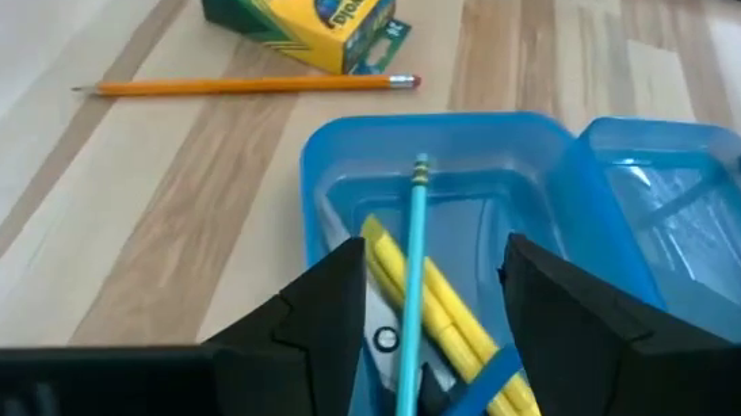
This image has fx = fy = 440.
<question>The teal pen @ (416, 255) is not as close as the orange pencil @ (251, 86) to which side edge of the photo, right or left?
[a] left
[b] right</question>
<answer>a</answer>
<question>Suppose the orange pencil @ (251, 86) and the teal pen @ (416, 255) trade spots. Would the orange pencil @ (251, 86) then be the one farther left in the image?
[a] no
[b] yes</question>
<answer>a</answer>
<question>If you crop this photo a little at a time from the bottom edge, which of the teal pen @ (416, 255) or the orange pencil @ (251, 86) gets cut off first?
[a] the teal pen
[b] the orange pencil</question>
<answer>a</answer>
